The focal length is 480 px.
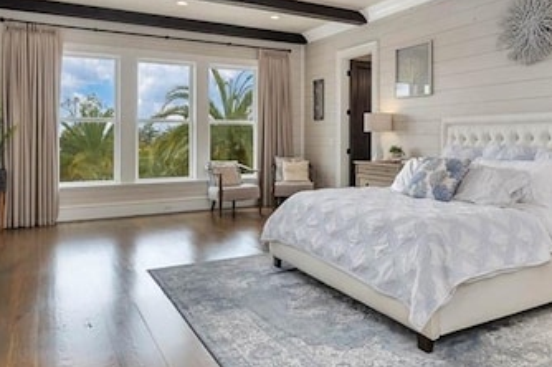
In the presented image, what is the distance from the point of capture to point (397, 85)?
585 cm

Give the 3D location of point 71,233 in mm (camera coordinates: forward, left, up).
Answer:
(6058, 2357, -589)

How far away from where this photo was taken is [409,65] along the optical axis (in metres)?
5.62

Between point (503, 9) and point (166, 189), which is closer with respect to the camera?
point (503, 9)

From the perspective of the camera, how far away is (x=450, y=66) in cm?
501

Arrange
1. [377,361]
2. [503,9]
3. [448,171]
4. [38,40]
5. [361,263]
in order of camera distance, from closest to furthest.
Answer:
[377,361] → [361,263] → [448,171] → [503,9] → [38,40]

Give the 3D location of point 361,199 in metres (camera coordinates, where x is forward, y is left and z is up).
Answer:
(3.56, -0.65, -0.12)

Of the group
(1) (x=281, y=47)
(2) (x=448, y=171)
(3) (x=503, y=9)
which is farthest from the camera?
(1) (x=281, y=47)

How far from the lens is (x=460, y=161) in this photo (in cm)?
357

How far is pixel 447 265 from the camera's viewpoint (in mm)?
2492

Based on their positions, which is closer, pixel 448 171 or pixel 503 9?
pixel 448 171

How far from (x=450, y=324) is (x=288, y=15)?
16.0 feet

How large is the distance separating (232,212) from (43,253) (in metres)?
2.91

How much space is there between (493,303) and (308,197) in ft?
5.45

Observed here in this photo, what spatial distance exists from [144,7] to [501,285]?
576 cm

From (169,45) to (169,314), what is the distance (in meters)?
5.12

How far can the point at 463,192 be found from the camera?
342 centimetres

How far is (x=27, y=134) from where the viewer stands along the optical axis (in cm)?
656

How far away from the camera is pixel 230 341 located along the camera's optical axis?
109 inches

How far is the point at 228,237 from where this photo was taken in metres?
5.66

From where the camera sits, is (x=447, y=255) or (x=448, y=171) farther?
(x=448, y=171)

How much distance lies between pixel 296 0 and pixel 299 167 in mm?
2524

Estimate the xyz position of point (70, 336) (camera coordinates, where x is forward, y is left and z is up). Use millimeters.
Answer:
(2953, 1152, -873)
